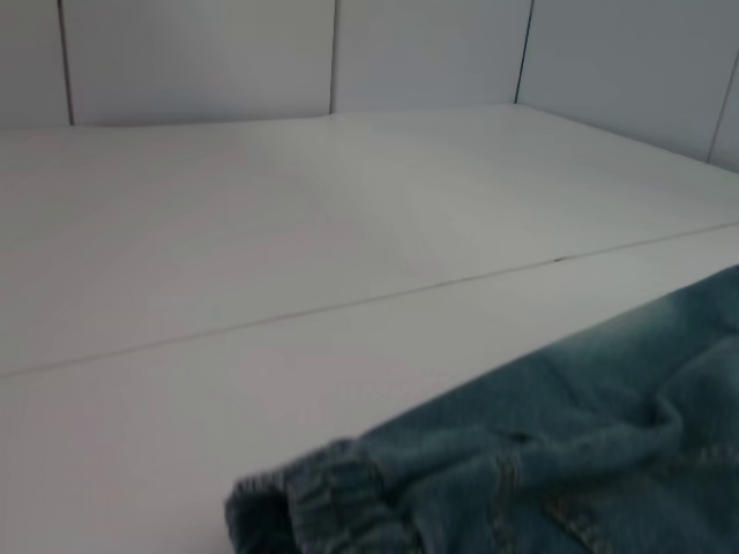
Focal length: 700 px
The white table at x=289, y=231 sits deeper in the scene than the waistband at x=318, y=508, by 372 millimetres.
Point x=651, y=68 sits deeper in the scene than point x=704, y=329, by 560 millimetres.
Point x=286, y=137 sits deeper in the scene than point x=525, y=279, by 380 millimetres.
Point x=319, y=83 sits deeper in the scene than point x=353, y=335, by 596 millimetres.
